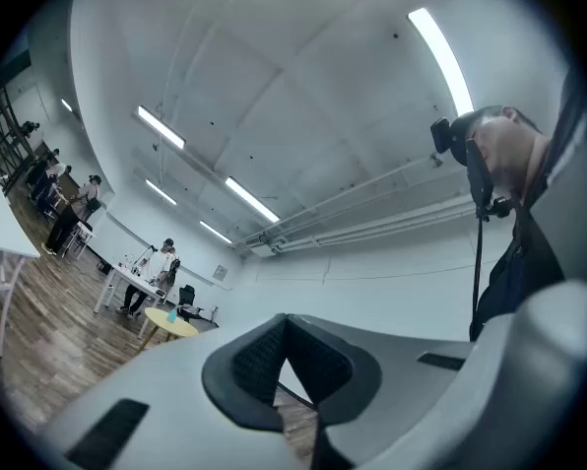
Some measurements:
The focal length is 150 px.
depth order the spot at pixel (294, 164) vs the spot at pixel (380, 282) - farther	the spot at pixel (294, 164)
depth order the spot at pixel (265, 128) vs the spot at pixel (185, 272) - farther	the spot at pixel (185, 272)
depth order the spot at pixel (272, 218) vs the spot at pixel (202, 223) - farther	the spot at pixel (202, 223)
